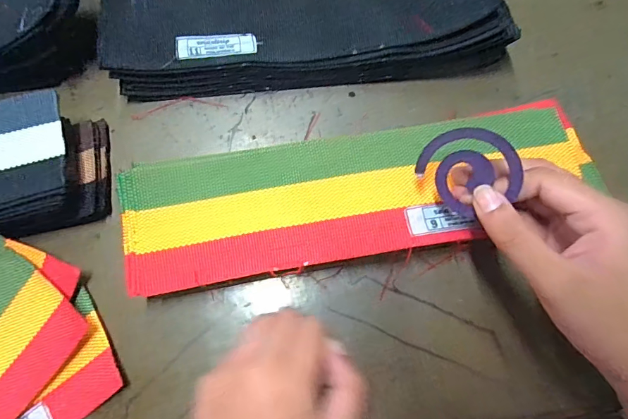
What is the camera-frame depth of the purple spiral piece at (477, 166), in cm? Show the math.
Edge pixels: (415, 173), (523, 173)
Physical size across the line of sight: about 6.2 cm
Size in the image = 523 - 415 = 108 px
Focal length: about 410 px
Distance from the camera = focal length * physical size / size in the image = 410 * 6.2 / 108 = 23.5 cm
